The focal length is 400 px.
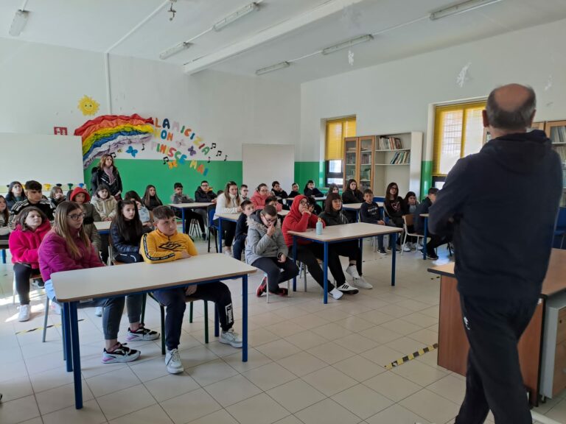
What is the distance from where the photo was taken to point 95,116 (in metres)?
7.87

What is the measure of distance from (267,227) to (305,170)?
7100mm

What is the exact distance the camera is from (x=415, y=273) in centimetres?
518

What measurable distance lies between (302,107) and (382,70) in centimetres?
276

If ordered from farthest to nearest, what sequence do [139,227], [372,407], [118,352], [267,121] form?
1. [267,121]
2. [139,227]
3. [118,352]
4. [372,407]

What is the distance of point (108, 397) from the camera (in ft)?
7.68

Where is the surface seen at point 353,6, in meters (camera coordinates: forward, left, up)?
(5.16, -0.91, 2.68)

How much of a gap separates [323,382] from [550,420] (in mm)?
1239

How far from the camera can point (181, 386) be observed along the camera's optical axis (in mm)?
2465

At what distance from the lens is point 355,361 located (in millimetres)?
2812

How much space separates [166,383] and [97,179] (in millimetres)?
5145

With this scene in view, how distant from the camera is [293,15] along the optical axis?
5.94 metres

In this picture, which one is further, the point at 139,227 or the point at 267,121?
the point at 267,121

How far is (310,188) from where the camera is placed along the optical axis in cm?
955

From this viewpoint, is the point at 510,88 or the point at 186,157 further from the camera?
the point at 186,157

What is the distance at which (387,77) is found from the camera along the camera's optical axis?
866 centimetres

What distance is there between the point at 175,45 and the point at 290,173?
4318 mm

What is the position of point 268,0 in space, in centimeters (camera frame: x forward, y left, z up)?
(539, 20, 288)

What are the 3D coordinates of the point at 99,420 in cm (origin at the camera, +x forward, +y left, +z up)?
(213, 99, -112)

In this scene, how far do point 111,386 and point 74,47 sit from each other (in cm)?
719

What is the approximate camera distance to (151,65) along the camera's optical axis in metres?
8.49

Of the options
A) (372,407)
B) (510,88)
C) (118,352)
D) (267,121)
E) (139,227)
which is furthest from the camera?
(267,121)

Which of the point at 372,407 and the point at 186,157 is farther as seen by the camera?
the point at 186,157
